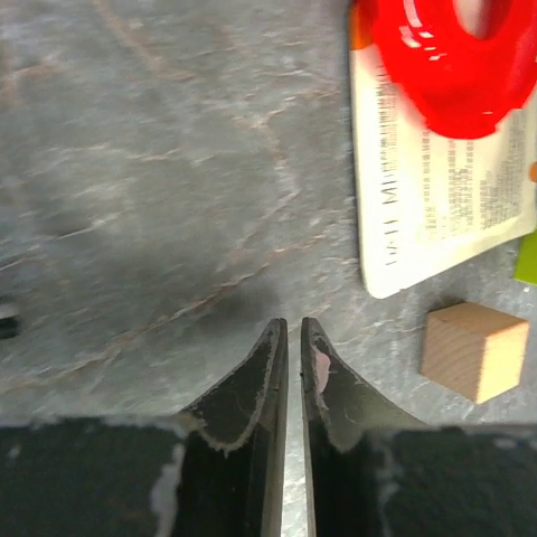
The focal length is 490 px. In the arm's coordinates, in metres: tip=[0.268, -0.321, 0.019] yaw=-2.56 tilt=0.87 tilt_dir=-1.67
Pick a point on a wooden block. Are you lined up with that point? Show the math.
Wooden block: at (474, 340)
Spot straight below the gripper: (275, 321)
Gap right in the image ≈ 0.076 m
Gap up in the image ≈ -0.019 m
Image right, in the arm's axes = (cos(yaw), sin(yaw)) = (cos(-2.56), sin(-2.56)) = (-0.836, -0.549)
Image up, in the arm's axes = (-sin(yaw), cos(yaw)) = (0.549, -0.836)
Move = gap right · image right + gap up · image up = 0.076 · (-0.836, -0.549) + (-0.019) · (0.549, -0.836) = (-0.074, -0.026) m
Target = tip + move = (0.268, -0.321) + (-0.074, -0.026) = (0.194, -0.347) m
Distance to move = √((-0.074)² + (-0.026)²) = 0.078 m
Lined up (within 0.02 m)? 0.078 ≥ 0.02, so no
